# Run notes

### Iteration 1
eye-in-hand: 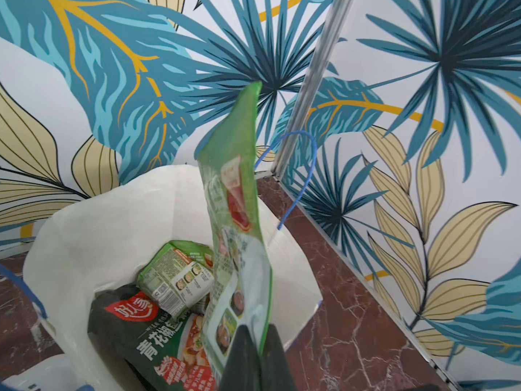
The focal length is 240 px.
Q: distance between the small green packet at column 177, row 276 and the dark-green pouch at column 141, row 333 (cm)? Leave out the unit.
10.6

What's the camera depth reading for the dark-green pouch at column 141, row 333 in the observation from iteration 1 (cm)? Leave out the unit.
34.7

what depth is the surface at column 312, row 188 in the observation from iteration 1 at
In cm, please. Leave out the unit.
80.1


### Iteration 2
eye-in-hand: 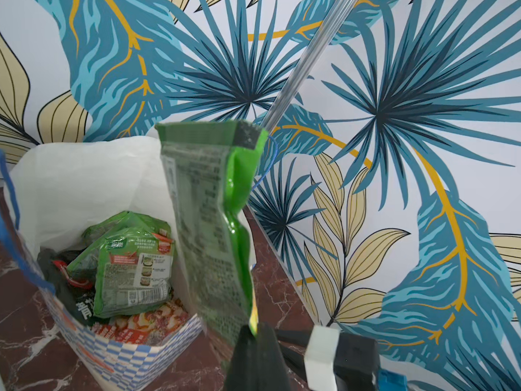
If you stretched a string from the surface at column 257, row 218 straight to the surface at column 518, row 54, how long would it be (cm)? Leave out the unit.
73.2


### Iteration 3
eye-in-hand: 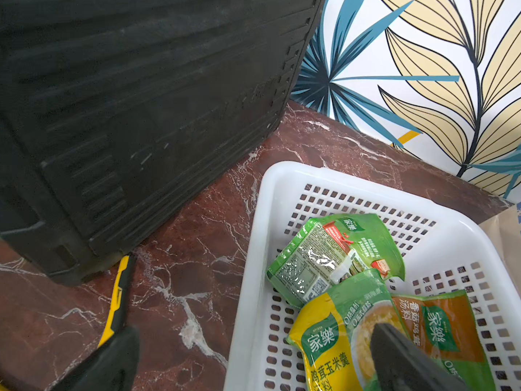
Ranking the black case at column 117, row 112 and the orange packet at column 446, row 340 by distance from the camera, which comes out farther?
orange packet

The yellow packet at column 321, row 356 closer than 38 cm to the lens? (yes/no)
Yes

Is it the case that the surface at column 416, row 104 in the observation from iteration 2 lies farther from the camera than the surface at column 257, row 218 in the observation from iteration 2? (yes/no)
No

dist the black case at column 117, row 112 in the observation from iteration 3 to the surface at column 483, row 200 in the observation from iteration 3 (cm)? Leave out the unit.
64.5

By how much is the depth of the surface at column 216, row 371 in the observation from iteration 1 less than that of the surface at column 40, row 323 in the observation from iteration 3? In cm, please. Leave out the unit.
5.9

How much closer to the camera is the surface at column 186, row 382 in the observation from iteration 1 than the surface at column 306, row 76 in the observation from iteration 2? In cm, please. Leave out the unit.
40.5

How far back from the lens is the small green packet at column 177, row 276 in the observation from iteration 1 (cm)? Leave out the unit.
43.9

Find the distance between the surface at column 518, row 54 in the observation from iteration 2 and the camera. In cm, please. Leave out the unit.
43.2

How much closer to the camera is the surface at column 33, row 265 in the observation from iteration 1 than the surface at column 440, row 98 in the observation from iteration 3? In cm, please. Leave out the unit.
25.4

